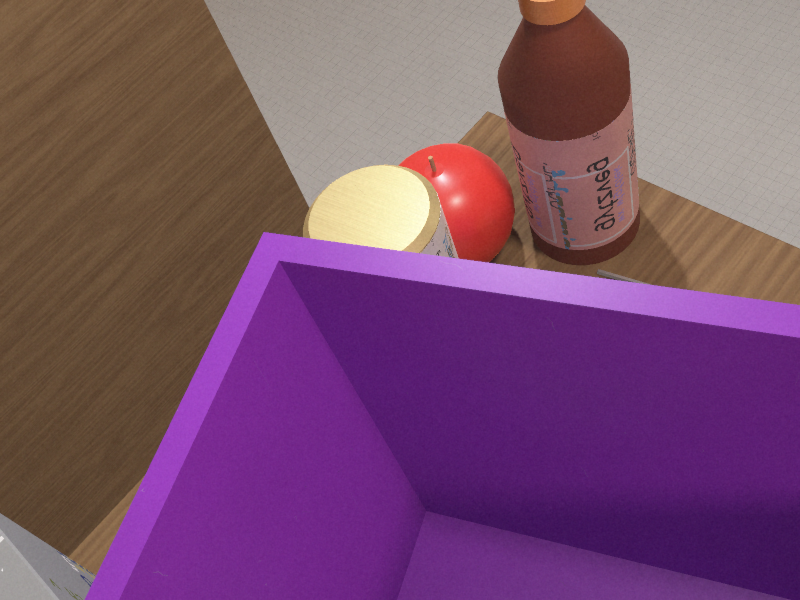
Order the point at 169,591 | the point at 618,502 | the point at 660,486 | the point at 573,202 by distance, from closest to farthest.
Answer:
the point at 169,591 < the point at 660,486 < the point at 618,502 < the point at 573,202

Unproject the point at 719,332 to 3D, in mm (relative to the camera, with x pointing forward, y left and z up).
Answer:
(265, -87, -9)

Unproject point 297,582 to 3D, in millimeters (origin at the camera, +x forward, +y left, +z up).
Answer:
(362, 38, -105)

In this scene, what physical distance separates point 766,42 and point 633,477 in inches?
60.73

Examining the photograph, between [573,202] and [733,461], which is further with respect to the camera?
[573,202]

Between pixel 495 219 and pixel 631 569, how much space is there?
19.2 cm

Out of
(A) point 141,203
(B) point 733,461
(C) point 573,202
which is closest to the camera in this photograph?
(B) point 733,461

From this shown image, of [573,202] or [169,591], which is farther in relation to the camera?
[573,202]

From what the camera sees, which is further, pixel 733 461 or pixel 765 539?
pixel 765 539

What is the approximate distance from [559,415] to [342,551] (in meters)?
0.114

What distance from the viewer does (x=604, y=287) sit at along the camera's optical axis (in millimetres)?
278

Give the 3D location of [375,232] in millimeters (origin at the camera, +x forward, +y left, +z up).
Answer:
(440, 11, 31)

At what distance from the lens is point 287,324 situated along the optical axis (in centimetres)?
32.6

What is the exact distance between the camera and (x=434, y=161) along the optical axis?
52.7 cm

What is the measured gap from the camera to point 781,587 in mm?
414

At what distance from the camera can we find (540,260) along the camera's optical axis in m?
0.559

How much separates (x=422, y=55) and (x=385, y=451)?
5.193 ft

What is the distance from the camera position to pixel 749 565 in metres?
0.405

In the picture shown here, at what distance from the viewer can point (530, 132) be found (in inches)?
18.54

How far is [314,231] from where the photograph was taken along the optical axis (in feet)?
1.474

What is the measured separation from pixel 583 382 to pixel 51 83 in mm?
598

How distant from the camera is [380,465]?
1.383 ft
